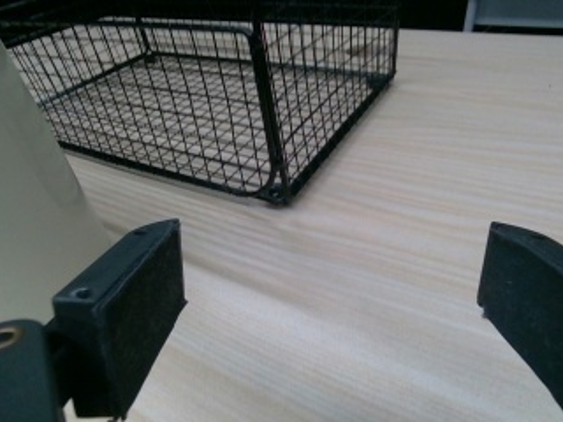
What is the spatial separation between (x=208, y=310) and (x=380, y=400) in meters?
0.086

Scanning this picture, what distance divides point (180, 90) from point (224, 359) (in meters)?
0.303

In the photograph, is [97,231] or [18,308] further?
[97,231]

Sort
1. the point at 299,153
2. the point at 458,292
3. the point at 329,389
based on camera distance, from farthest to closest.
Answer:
the point at 299,153
the point at 458,292
the point at 329,389

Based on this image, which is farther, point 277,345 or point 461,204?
point 461,204

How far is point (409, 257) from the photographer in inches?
7.55

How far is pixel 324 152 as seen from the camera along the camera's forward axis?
0.845 ft

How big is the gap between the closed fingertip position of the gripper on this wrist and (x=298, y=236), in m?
0.100

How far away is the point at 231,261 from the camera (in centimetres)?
20.5

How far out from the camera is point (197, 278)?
0.198m

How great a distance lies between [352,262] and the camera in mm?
193

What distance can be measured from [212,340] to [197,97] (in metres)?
0.268

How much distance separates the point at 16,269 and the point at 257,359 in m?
0.100

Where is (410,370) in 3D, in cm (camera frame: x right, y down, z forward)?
(5.1, 6.3, 14.8)

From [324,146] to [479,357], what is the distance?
158mm

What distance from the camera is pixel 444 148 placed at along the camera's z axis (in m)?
0.261

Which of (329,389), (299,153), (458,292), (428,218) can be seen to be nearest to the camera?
(329,389)

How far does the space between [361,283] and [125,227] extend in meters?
0.147

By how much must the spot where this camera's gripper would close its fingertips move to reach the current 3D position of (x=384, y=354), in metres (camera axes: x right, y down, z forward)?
(0.030, 0.050, 0.042)

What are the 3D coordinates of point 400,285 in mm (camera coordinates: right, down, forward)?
(56, 36, 179)

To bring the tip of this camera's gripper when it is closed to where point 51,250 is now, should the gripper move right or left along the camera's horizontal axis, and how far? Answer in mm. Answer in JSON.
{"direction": "left", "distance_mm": 105}

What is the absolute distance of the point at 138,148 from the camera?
31.1 centimetres

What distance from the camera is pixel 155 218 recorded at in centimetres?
24.0

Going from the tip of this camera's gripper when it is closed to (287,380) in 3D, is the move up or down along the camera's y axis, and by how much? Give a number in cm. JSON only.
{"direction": "down", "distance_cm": 5.9}

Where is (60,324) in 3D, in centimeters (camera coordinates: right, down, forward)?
(-3.5, 1.8, 6.2)

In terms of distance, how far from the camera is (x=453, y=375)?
0.474 ft

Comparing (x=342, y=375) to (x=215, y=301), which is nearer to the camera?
(x=342, y=375)
